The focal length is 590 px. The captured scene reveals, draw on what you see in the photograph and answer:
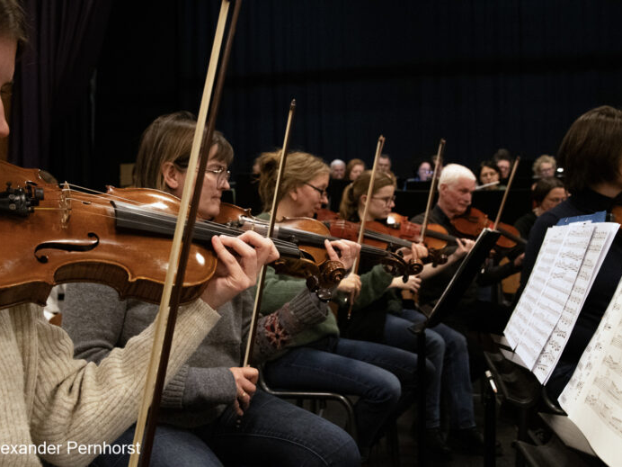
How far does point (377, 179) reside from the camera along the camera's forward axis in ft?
10.5

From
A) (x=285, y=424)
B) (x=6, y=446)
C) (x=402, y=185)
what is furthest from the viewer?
(x=402, y=185)

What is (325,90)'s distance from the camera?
8.65m

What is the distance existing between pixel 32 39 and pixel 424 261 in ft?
7.17

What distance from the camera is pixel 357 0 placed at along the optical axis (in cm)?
852

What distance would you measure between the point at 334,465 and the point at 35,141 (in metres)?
1.98

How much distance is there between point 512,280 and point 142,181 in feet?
11.7

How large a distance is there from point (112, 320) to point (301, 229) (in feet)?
3.06

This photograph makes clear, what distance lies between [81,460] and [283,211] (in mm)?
1662

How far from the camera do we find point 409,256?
3042 mm

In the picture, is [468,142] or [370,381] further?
[468,142]

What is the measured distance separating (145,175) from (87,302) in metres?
0.46

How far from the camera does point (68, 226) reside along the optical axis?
100cm

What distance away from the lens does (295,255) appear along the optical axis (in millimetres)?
1602

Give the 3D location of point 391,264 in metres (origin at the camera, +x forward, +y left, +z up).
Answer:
(2.53, -0.35, -0.14)

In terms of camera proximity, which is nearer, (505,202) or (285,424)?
(285,424)

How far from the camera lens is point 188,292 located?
1017 millimetres

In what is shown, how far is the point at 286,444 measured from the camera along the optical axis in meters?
1.43

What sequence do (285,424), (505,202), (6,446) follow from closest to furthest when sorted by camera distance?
(6,446) → (285,424) → (505,202)

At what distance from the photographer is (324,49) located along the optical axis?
8558mm

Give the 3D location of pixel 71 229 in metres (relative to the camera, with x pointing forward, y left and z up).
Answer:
(1.00, 0.41, 0.01)

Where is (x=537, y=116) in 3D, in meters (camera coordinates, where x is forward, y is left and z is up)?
(8.03, -3.08, 1.59)
